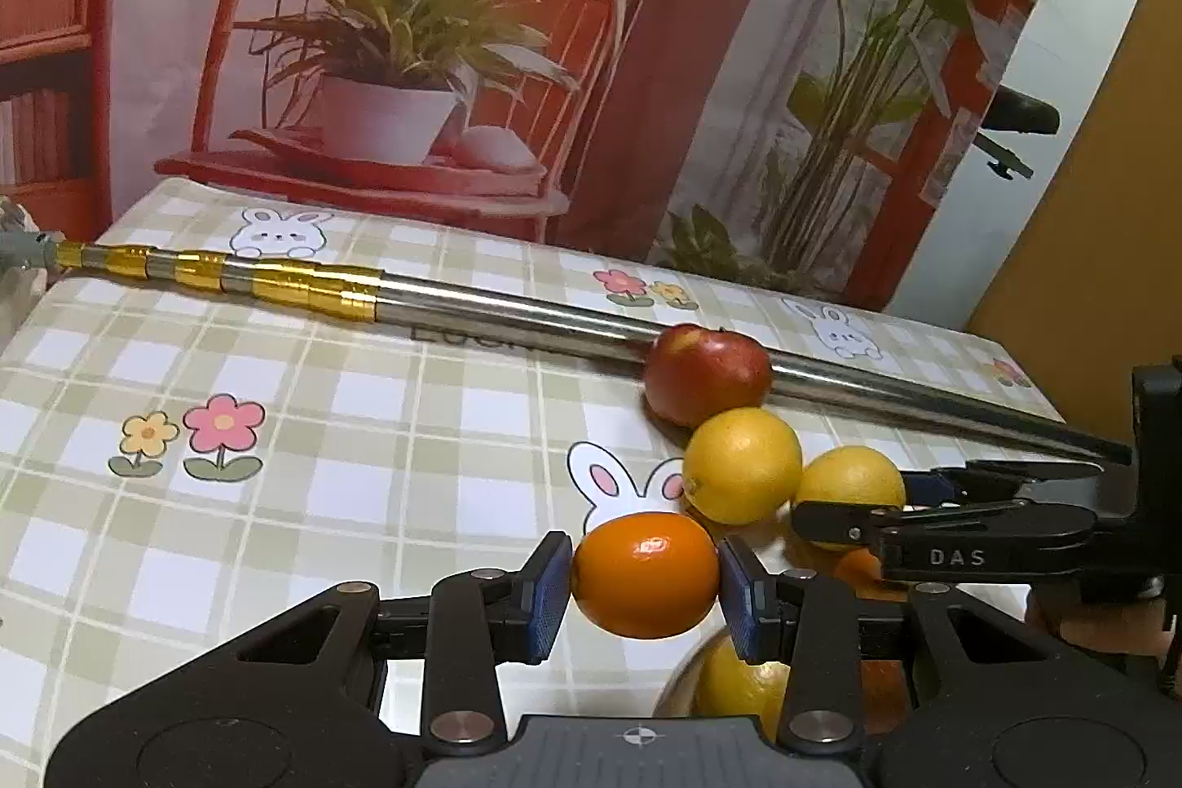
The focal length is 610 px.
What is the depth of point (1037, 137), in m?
0.922
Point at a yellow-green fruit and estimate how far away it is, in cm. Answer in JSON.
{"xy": [731, 688], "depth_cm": 18.5}
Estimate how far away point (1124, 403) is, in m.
0.591
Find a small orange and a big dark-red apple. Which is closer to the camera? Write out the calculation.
Small orange: pixel (645, 574), depth ≈ 13.5 cm
Big dark-red apple: pixel (699, 372), depth ≈ 31.1 cm
Comparison: 13.5 < 31.1
Closer to the camera: small orange
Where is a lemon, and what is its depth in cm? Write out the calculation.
Location: (744, 457)
Edges: (683, 468), (801, 464)
Apparent size = √((801 − 683)² + (468 − 464)²) = 118 px
True size ≈ 5.7 cm
Distance from the camera = focal length × true size / apparent size = 610 × 5.7 / 118 = 29.5 cm
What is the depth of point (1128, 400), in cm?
58.6
